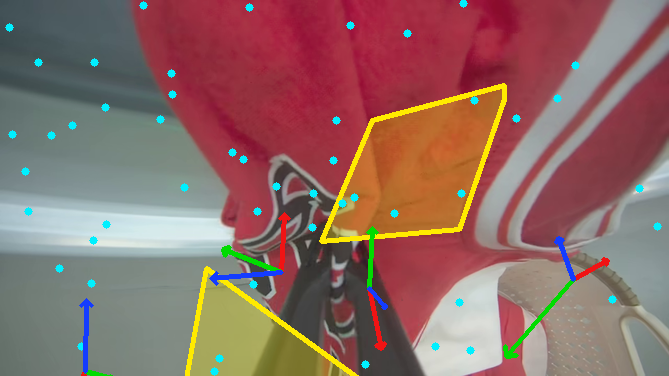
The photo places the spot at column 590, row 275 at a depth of 20 centimeters.
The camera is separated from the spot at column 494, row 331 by 22 centimeters.
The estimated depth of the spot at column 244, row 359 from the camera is 34 centimeters.
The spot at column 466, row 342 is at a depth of 22 centimeters.
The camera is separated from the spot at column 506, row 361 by 23 centimeters.
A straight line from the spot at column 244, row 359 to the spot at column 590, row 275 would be 39 centimeters long.
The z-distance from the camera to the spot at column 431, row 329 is 21 centimeters.
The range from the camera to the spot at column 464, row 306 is 22 centimeters.
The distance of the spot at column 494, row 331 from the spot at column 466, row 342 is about 3 centimeters.
